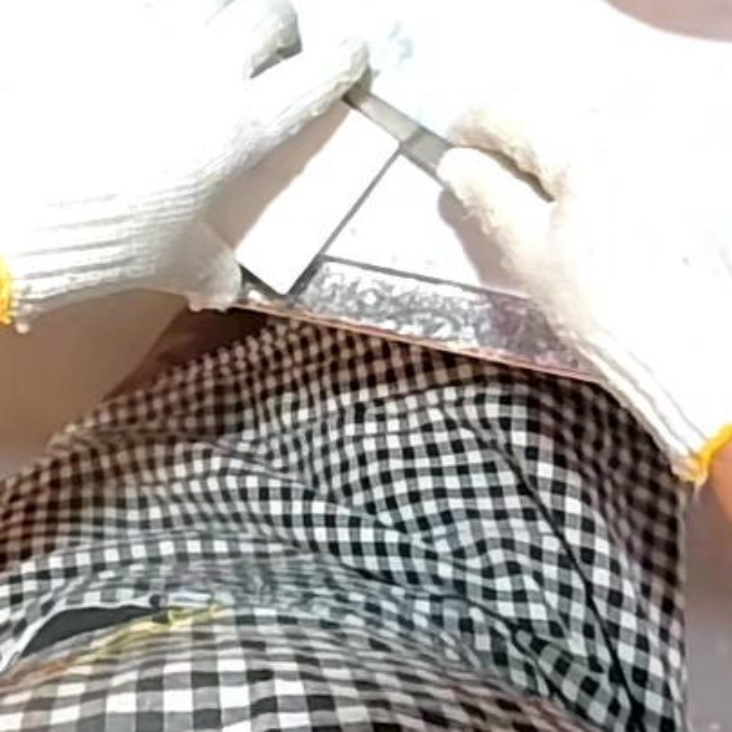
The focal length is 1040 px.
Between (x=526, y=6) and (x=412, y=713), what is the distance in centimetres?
29.1

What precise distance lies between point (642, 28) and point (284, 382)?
26.9 centimetres

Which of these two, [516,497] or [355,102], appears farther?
[516,497]

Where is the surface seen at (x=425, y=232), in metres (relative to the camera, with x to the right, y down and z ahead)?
(0.023, -0.054, 0.419)

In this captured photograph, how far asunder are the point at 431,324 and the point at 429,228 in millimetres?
40

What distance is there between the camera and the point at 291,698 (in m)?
0.236

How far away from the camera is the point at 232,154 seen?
33.9 centimetres

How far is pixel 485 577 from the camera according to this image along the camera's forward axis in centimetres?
46.0

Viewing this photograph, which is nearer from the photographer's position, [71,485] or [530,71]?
[530,71]

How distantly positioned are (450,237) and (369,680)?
210mm

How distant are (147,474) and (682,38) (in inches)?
13.20

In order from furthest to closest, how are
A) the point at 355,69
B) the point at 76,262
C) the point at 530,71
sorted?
the point at 530,71
the point at 355,69
the point at 76,262

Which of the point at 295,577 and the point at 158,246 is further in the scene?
the point at 295,577

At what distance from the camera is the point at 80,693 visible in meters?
0.239

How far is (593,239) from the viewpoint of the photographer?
12.91 inches

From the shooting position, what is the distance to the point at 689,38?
42.8cm

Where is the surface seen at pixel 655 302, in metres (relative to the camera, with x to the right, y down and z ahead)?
(0.084, -0.020, 0.323)

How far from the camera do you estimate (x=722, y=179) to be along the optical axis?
1.088 ft

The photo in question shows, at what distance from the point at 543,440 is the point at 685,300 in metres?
0.158

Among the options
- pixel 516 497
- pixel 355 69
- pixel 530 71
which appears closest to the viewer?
pixel 355 69

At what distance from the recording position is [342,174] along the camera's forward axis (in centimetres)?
40.7

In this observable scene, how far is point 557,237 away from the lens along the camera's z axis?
1.098ft

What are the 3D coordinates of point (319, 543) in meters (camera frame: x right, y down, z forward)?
(-0.023, 0.080, 0.496)
